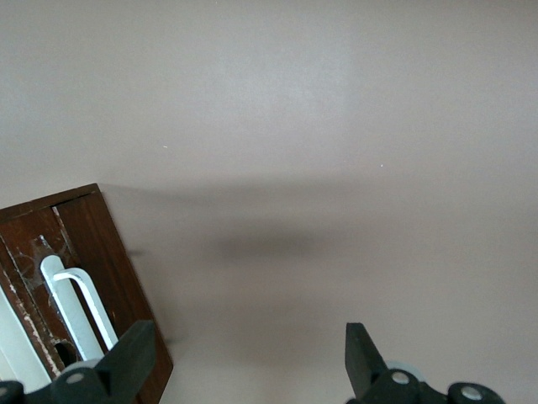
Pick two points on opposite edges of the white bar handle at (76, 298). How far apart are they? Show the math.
Real size ≈ 12.9 cm
Edge pixels: (55, 256), (102, 350)
Size in pixels = √((102 - 55)² + (350 - 256)²) = 105 px
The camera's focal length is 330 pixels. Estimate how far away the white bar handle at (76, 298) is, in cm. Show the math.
Distance = focal length × real size / size in pixels = 330 × 12.9 / 105 = 40.5 cm
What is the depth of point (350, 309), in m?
0.56
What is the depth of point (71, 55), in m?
0.46
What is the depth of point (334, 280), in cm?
54.6
